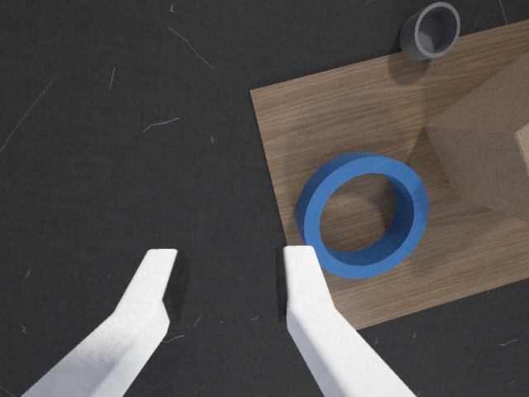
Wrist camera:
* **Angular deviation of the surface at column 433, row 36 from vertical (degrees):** 90
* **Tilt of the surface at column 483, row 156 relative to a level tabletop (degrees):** 90
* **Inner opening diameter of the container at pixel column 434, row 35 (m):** 0.028
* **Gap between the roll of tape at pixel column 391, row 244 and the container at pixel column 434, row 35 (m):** 0.071
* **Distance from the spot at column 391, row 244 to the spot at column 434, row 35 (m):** 0.158
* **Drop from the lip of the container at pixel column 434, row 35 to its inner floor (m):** 0.014
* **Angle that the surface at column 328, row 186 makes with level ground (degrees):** 0
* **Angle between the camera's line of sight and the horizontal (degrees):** 71
